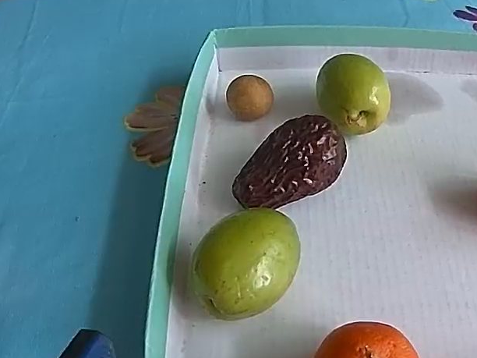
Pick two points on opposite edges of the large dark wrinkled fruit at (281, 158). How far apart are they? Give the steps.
Physical span ≈ 3.4 cm
Opposite edges: (263, 140), (316, 193)
Apparent span = √((316 - 263)² + (193 - 140)²) = 75 px
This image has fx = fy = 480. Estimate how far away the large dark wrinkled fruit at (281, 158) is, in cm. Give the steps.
Depth = focal length × physical span / apparent span = 480 × 3.4 / 75 = 21.8 cm
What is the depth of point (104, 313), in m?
0.193
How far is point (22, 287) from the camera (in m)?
0.199
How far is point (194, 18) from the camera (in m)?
0.346
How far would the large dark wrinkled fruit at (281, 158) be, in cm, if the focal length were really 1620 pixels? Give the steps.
Depth = focal length × physical span / apparent span = 1620 × 3.4 / 75 = 73.4 cm
